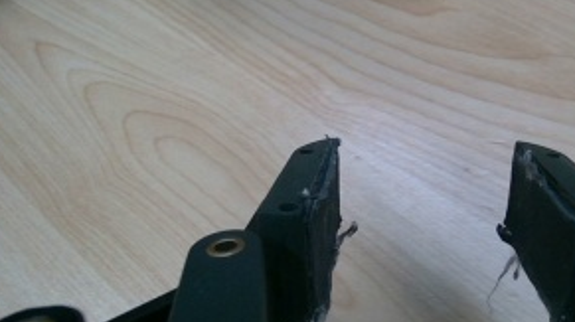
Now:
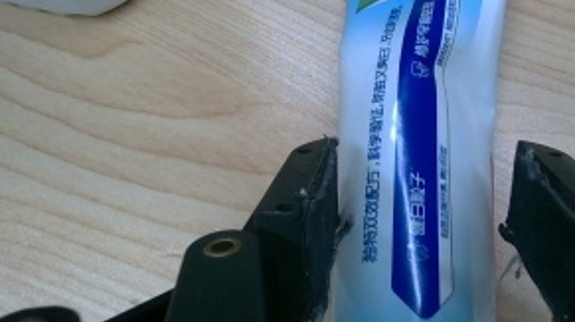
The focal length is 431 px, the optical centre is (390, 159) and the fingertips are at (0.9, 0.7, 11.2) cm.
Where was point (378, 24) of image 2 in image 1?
out of view
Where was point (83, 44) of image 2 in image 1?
[415, 7]
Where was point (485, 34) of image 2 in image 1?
out of view
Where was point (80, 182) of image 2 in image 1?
[417, 87]
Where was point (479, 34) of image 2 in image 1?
out of view
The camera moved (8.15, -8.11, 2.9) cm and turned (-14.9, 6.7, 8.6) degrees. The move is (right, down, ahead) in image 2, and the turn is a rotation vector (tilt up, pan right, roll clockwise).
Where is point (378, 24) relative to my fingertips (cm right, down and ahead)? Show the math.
In image 1: out of view, so can't triangulate
Depth ≈ 12.9 cm
Right of the camera = (x - centre x) × depth / focal length = (378 - 390) × 12.9 / 431 = -0.4 cm
Down from the camera = (y - centre y) × depth / focal length = (24 - 159) × 12.9 / 431 = -4.0 cm
Offset = (right, down, depth) - fingertips = (-0.4, -4.0, 12.9) - (0.9, 0.7, 11.2) = (-1.3, -4.7, 1.7) cm
If I closed now, would that point be between the fingertips? no
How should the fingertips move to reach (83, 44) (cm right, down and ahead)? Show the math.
In image 1: (415, 7)
Lens distortion: small
Without the rotation = (415, 7) rotated by (14.9, -6.7, -8.6) degrees = (329, -134)
Shift in x = 329 - 83 = 246 px
Pixels from centre = 329 - 390 = -61 px
Depth = (focal length × move right - pixels from centre × move ahead) / shift = (431 × 8.15 - (-61) × 2.9) / 246 = (3512.65 - (-176.9)) / 246 = 3689.55 / 246 = 15.0 cm
Right of the camera ≈ -10.8 cm
Down from the camera ≈ -4.1 cm
Offset = (right, down, depth) - fingertips = (-10.8, -4.1, 15.0) - (0.9, 0.7, 11.2) = (-11.7, -4.8, 3.8) cm
If I closed now, would that point be between the fingertips? no
